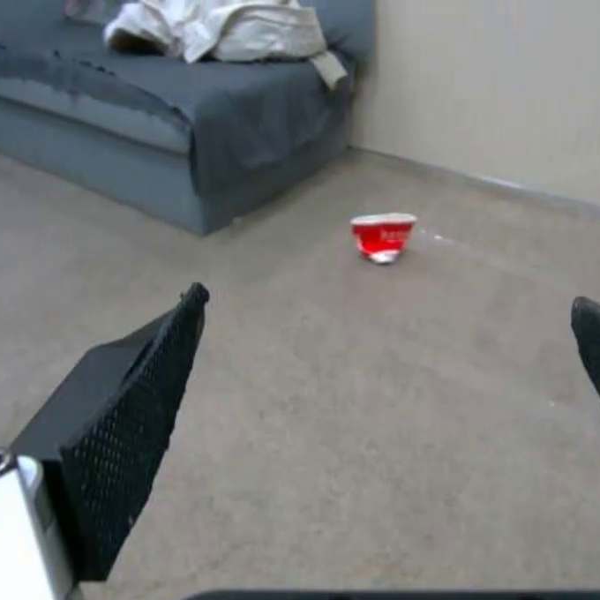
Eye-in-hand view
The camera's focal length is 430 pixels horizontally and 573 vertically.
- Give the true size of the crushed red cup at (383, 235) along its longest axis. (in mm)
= 129
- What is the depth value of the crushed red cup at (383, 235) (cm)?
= 103.8
